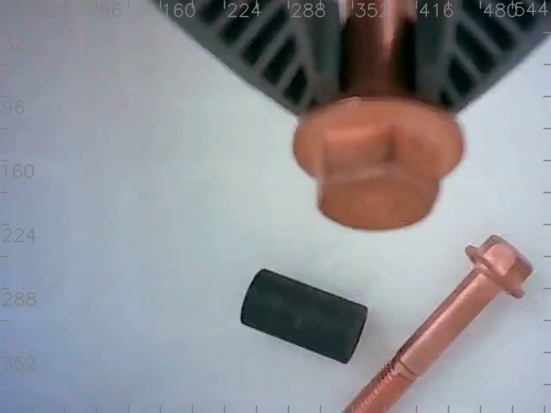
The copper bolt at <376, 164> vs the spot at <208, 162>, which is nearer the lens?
the copper bolt at <376, 164>
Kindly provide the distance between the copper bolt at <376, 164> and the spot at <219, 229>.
roughly 18.5 centimetres
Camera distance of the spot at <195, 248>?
roughly 24.2 centimetres
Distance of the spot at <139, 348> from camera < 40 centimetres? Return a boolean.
true
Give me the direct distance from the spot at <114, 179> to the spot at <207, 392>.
roughly 14.5 centimetres
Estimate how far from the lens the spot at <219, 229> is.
roughly 24.3 centimetres
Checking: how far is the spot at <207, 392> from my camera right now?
roughly 24.9 centimetres
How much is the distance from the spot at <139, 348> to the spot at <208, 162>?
roughly 12.2 centimetres
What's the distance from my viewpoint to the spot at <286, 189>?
roughly 24.8 centimetres
